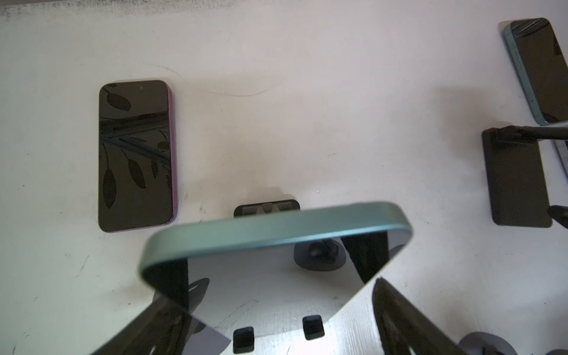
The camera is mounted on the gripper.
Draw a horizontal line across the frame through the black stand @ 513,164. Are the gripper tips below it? Yes.
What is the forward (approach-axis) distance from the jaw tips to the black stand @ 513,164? Approx. 163 mm.
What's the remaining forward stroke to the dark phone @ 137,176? Something like 117 mm.
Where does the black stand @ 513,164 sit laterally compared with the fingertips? Approximately 286 mm right.
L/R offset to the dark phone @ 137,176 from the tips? About 149 mm left, I think.
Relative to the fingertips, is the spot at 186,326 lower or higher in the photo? The spot at 186,326 is lower in the photo.
